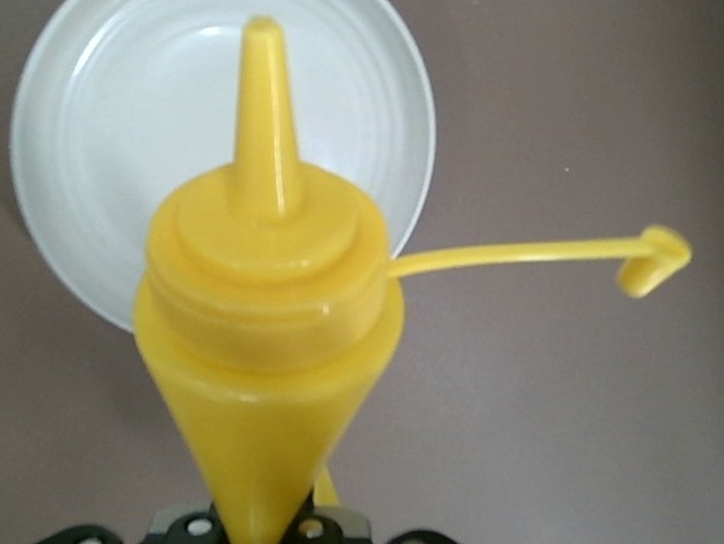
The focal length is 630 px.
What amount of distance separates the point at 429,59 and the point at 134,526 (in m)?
0.320

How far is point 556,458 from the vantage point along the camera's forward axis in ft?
1.617

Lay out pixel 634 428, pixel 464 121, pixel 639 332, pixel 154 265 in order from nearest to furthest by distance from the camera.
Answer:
1. pixel 154 265
2. pixel 464 121
3. pixel 639 332
4. pixel 634 428

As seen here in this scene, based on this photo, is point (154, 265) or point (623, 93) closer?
point (154, 265)

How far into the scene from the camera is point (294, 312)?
0.090 meters

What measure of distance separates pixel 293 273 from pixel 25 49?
23.9 cm

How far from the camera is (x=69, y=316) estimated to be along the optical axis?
313 millimetres

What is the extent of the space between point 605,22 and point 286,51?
0.647 ft

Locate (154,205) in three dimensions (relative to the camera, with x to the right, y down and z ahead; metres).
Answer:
(-0.102, -0.033, 0.302)

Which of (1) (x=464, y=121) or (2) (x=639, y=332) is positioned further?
(2) (x=639, y=332)

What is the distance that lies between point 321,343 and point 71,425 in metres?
0.294

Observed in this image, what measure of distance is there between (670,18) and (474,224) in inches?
6.75

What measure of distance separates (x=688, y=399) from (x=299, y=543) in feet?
1.633

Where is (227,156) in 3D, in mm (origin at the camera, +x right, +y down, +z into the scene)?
(-67, -58, 309)

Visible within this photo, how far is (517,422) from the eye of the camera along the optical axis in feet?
1.519

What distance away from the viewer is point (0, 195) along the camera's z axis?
0.280 meters

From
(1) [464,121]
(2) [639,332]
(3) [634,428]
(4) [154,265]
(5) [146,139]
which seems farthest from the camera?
(3) [634,428]

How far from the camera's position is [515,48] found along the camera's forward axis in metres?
0.356

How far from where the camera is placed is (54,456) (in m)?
0.338

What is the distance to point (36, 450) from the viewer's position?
33.3cm

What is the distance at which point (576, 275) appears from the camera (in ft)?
1.423

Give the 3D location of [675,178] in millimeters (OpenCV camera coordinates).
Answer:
(210, -63, 436)

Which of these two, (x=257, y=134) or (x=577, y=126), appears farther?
(x=577, y=126)
